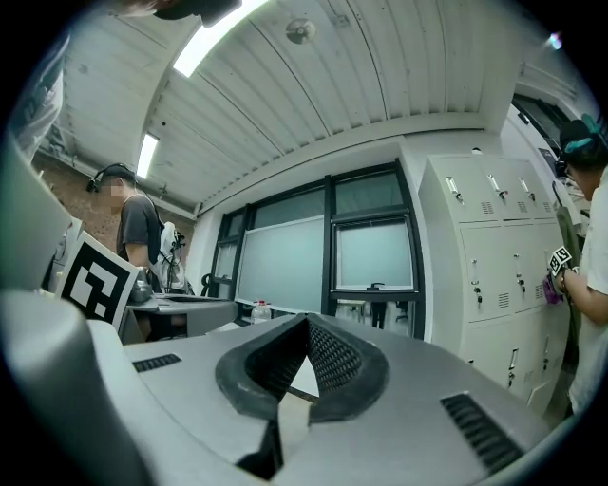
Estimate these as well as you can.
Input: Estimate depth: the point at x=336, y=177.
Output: About 6.1 feet
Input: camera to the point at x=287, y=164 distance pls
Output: About 6.2 feet
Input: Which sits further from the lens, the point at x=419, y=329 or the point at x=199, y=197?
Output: The point at x=199, y=197
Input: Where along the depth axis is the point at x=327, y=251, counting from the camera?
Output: About 5.0 feet
